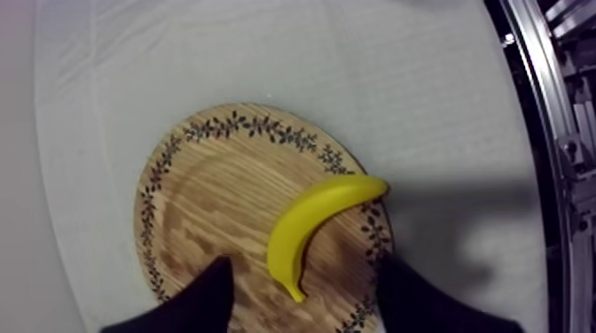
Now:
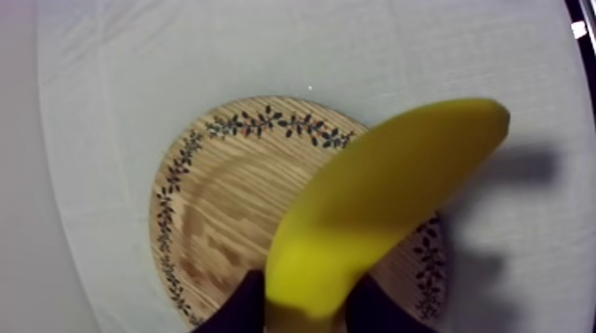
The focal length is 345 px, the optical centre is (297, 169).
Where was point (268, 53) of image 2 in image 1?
[235, 68]
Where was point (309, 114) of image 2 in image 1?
[268, 116]
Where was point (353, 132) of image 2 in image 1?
[303, 129]
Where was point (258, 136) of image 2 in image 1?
[227, 138]
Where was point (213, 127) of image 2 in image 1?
[189, 132]
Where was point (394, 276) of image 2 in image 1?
[345, 254]
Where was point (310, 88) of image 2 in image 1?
[270, 95]
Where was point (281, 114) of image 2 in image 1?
[245, 118]
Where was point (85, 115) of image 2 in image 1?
[79, 126]
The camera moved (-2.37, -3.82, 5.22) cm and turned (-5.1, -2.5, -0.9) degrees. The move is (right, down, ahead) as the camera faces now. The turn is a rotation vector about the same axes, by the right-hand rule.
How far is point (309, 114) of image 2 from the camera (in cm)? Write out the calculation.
Same point in image 1: (268, 116)
Lens distortion: small
With the camera's turn undone = (268, 116) rotated by (5.1, 2.5, 0.9) degrees = (284, 84)
Disparity in y = 84 - 114 = -30 px
Pixels from centre = 84 - 169 = -85 px
Depth = (focal length * move down - pixels from centre * move ahead) / disparity = (345 * (-3.82) - (-85) * 5.22) / (-30) = (-1317.9 - (-443.7)) / (-30) = -874.2 / (-30) = 29.1 cm
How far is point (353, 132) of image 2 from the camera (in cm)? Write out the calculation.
Same point in image 1: (303, 129)
Lens distortion: small
With the camera's turn undone = (303, 129) rotated by (5.1, 2.5, 0.9) degrees = (319, 98)
Disparity in x = 319 - 353 = -34 px
Pixels from centre = 319 - 297 = 22 px
Depth = (focal length * move right - pixels from centre * move ahead) / disparity = (345 * (-2.37) - 22 * 5.22) / (-34) = (-817.65 - 114.84) / (-34) = -932.49 / (-34) = 27.4 cm
